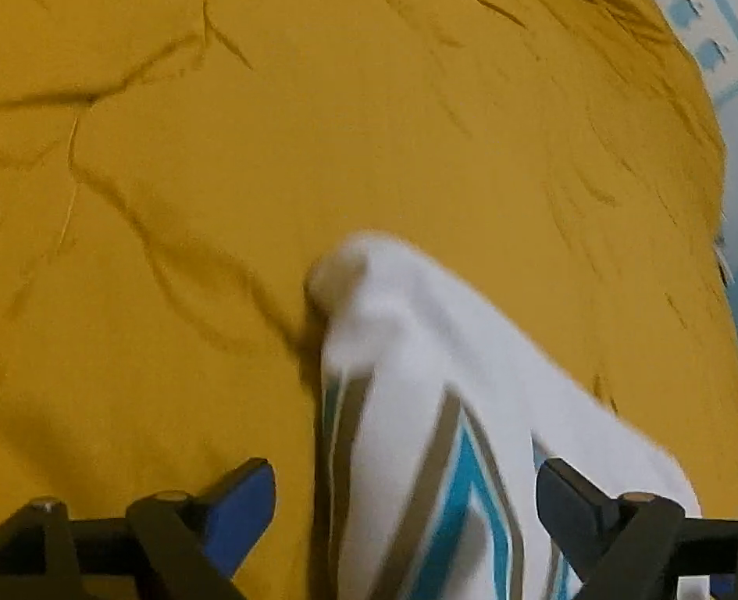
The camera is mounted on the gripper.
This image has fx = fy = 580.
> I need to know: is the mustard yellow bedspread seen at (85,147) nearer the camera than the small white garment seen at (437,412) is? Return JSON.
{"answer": true}
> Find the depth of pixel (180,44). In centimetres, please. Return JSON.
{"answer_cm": 20.7}
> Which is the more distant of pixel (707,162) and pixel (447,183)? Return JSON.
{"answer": "pixel (707,162)"}
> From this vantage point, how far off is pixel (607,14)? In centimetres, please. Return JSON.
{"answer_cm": 112.9}
